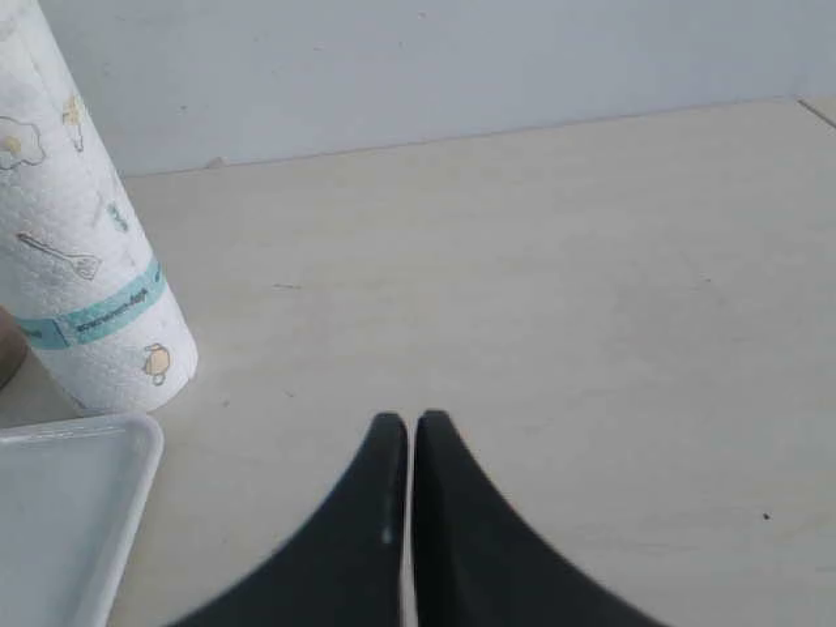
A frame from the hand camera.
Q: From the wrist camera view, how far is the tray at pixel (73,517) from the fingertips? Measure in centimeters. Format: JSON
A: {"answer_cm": 29.7}
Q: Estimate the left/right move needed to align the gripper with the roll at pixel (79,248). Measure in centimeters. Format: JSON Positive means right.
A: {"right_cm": -16.9}
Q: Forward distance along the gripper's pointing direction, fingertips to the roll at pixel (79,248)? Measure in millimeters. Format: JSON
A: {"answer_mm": 217}
